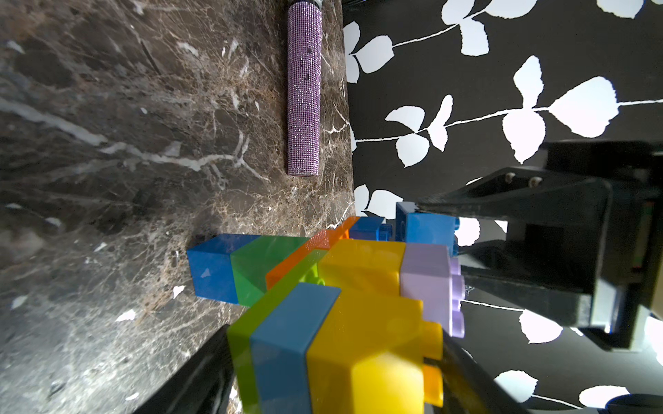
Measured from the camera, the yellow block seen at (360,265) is 0.103 meters away.
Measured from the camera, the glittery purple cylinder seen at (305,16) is 0.261 meters away.
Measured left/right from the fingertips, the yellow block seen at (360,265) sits 0.015 meters to the right.
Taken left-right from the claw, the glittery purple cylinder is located 0.023 meters to the left.
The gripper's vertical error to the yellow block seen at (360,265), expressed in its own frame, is 0.018 meters up.
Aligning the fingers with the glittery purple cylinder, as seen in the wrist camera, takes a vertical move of 0.144 meters up.
